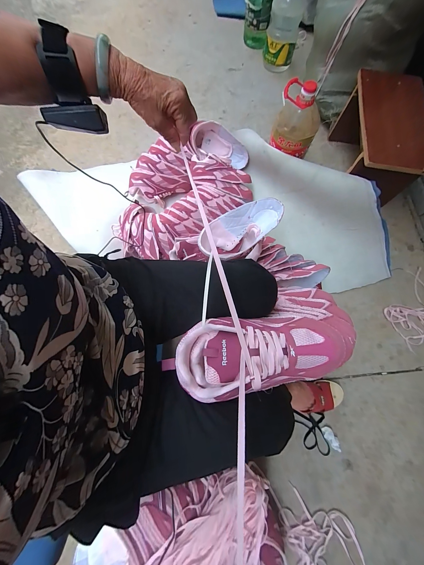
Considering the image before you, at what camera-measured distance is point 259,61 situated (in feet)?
3.528

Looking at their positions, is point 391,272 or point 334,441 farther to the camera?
point 391,272

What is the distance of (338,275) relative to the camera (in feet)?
2.761

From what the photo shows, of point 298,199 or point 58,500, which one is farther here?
point 298,199

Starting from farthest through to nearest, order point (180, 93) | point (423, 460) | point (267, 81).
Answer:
point (267, 81), point (423, 460), point (180, 93)

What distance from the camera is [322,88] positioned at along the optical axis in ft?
2.787

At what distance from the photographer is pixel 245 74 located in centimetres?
108.0

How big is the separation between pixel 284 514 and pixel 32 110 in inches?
74.81

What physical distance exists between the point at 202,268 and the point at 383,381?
2.601 ft

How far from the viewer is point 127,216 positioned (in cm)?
75.3

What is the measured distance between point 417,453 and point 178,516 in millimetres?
724

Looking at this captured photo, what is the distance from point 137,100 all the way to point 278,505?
1020 millimetres

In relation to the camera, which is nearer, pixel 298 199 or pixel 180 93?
pixel 180 93

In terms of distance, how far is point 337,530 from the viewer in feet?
2.133

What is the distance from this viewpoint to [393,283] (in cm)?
78.9

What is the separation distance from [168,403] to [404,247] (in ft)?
3.418

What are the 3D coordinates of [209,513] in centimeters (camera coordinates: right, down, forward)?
(-0.3, 50.6, 52.0)

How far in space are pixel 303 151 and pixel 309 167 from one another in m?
0.094

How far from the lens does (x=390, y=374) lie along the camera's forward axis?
0.735 meters

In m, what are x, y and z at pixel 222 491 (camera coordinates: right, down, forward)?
(0.028, 0.473, 0.533)

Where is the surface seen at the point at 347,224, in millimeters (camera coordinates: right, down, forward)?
(531, -239, 787)

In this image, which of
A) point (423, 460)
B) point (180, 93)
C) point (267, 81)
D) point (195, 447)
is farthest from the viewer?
point (267, 81)

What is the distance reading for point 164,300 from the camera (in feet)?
1.146
